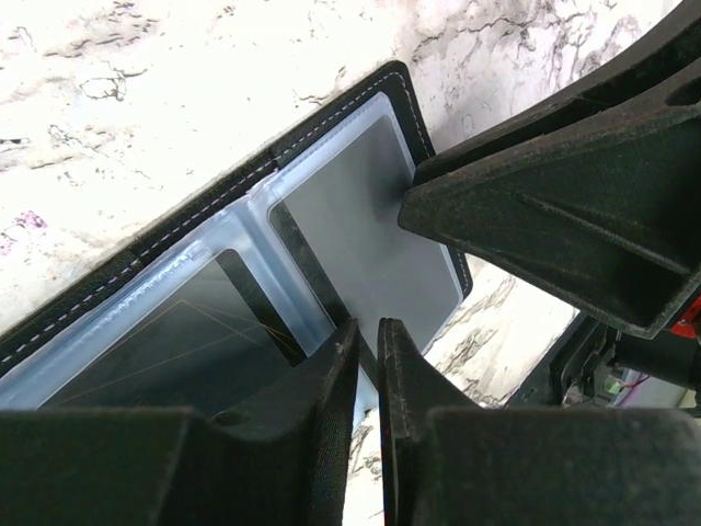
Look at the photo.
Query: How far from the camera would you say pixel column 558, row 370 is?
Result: 29.7 cm
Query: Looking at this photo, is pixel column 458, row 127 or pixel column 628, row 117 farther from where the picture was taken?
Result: Pixel column 458, row 127
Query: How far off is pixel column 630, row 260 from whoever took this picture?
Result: 12.6 cm
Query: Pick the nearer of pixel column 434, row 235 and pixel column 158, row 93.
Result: Pixel column 158, row 93
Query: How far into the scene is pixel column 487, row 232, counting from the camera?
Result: 13.8 cm
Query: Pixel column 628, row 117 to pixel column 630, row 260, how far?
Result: 4.1 cm
